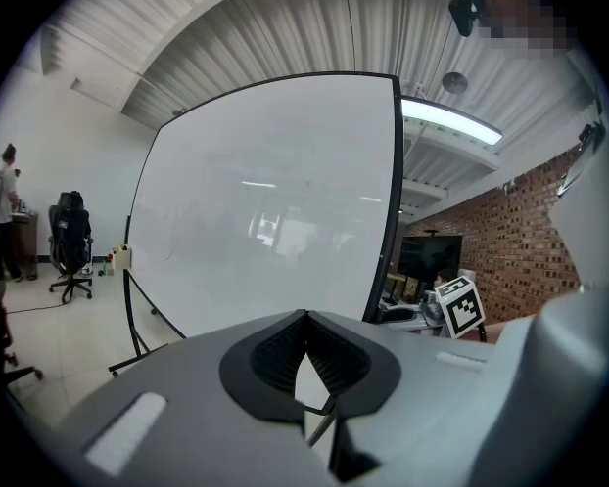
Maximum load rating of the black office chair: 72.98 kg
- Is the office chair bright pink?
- No, it's black
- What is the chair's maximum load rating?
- 72.98 kg
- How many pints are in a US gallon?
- There are 8 pints in a US gallon.
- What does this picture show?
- A fisheye view over a gripper with dark fingers shows a room with a large blank board on a stand, a black office chair, a brick wall and someone standing at the far left.
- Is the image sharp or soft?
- Somewhat soft, with fisheye distortion
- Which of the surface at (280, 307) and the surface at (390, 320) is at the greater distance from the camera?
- the surface at (280, 307)
